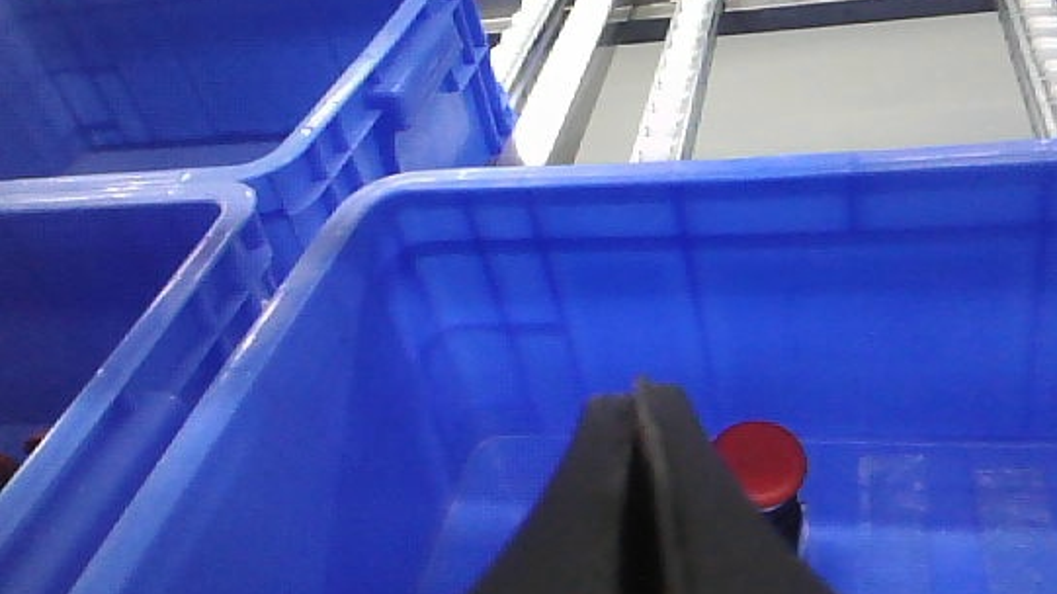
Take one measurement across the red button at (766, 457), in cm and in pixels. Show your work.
Real span: about 3.5 cm
Endpoints: (742, 423), (792, 495)
Span in pixels = sqrt((792 - 742)^2 + (495 - 423)^2) = 88 px
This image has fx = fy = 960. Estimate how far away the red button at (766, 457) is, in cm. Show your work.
Distance from the camera = focal length * real span / span in pixels = 960 * 3.5 / 88 = 38.2 cm
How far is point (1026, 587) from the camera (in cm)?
39.2
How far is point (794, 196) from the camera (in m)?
0.383
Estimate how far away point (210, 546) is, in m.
0.307
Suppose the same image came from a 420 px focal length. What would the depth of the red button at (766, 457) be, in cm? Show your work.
Distance from the camera = focal length * real span / span in pixels = 420 * 3.5 / 88 = 16.7 cm
